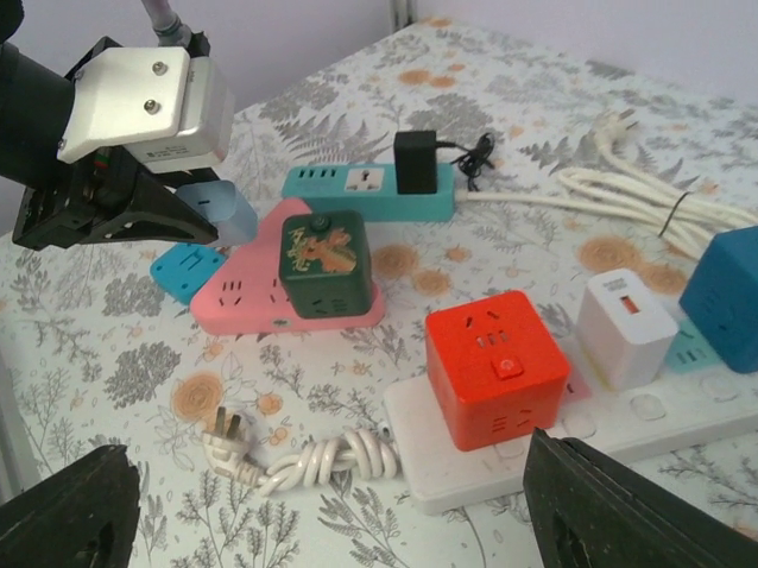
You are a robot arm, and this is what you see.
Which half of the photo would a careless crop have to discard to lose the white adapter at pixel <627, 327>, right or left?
right

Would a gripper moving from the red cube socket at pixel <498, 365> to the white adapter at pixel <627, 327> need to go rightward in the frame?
yes

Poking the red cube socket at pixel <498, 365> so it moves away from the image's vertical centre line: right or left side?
left

